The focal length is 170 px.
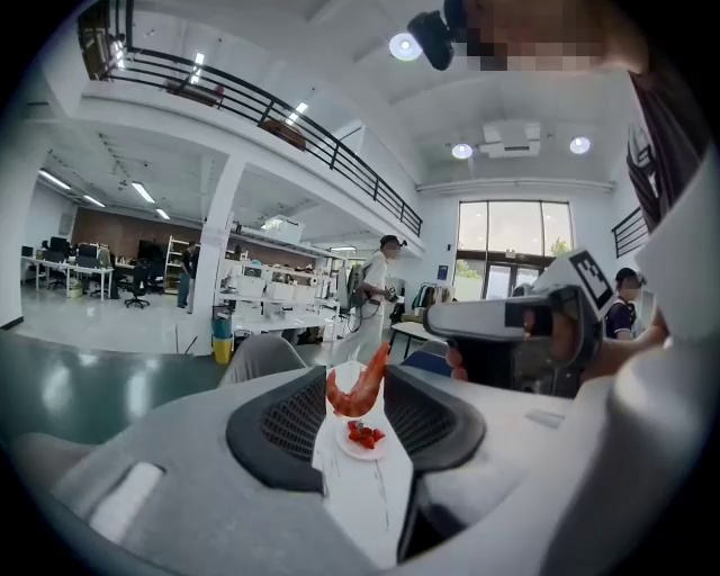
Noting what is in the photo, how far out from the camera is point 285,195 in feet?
9.59

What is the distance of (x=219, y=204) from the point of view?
1444 mm

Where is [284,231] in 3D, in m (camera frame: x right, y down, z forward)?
(-1.014, -0.763, 2.197)

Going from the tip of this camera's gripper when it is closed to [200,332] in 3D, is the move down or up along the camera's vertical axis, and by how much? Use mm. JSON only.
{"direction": "down", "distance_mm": 464}

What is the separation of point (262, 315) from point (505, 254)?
634.5cm

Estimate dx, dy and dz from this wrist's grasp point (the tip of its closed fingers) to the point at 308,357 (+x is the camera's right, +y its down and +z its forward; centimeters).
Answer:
(-72.2, 100.5, 224.7)

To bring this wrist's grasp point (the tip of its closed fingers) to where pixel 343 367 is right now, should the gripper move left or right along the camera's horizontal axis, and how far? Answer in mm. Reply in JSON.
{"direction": "left", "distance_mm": 69}

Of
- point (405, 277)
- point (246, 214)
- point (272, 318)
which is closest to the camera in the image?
point (272, 318)

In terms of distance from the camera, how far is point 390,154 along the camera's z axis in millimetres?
4058

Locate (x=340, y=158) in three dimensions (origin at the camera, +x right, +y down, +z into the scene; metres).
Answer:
(-0.340, -2.614, 2.978)

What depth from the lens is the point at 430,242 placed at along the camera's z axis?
534.2 centimetres

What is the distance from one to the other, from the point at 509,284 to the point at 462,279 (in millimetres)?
1403

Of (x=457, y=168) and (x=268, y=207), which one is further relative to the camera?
(x=457, y=168)

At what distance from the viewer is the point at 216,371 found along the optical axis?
4.311 feet

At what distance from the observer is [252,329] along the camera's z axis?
78.26 inches

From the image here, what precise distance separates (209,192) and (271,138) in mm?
2195

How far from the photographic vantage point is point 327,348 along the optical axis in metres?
2.84

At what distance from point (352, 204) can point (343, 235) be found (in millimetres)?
2248

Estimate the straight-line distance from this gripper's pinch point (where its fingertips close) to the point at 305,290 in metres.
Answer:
2.57

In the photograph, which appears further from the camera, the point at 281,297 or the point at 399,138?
the point at 399,138

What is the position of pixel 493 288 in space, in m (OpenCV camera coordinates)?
(4.049, 0.079, 4.259)

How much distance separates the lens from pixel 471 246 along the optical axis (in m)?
4.72

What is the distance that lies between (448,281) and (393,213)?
266.3 cm

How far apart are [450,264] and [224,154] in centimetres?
574.6

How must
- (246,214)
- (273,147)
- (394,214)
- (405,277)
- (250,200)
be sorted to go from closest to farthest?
(273,147)
(250,200)
(246,214)
(394,214)
(405,277)

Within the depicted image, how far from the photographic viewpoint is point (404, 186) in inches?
188.85

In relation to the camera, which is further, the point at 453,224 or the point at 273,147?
the point at 453,224
